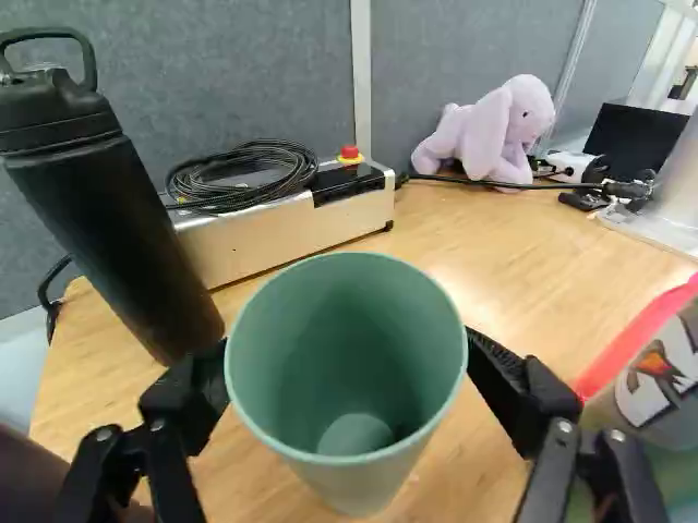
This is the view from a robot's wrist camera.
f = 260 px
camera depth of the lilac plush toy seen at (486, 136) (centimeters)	51
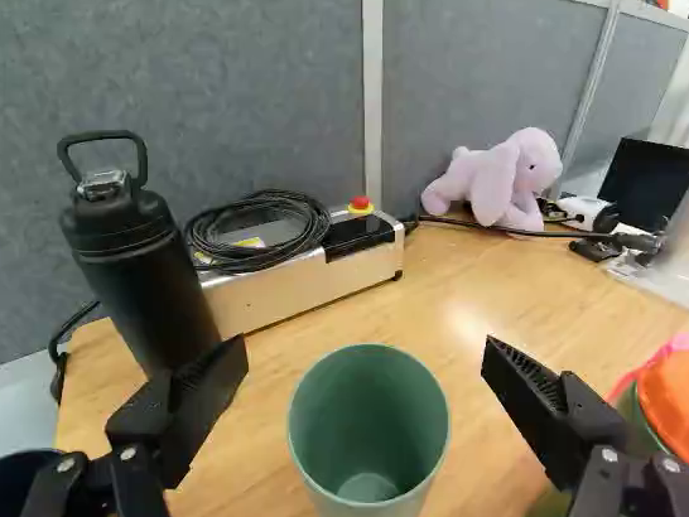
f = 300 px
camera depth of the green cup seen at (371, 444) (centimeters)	25
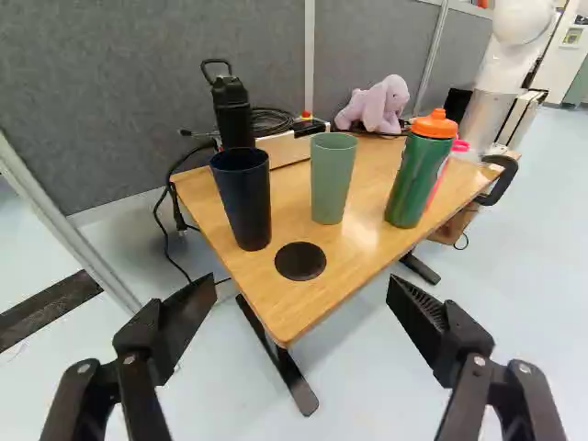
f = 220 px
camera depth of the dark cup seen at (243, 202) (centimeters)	33
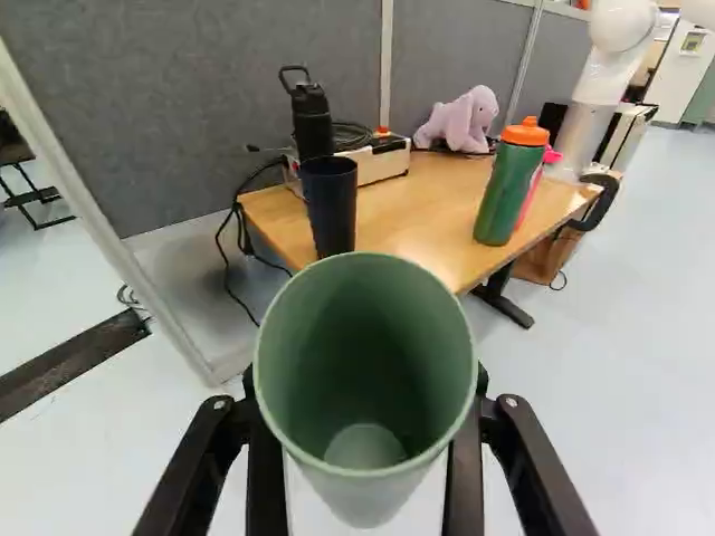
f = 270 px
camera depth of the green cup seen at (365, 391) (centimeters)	20
